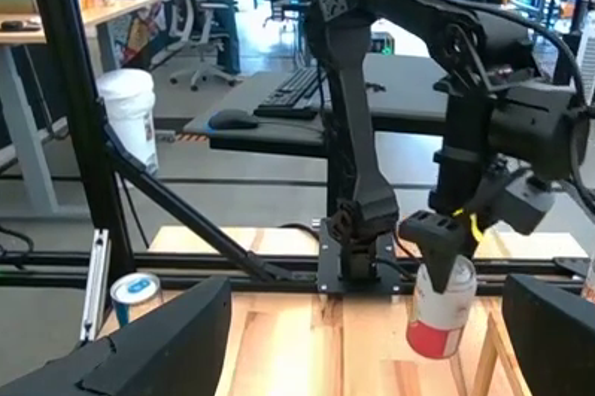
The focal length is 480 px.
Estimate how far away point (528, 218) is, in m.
0.453
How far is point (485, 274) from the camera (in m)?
0.773
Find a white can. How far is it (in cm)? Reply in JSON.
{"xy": [439, 317], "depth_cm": 53.5}
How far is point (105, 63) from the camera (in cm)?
321.8
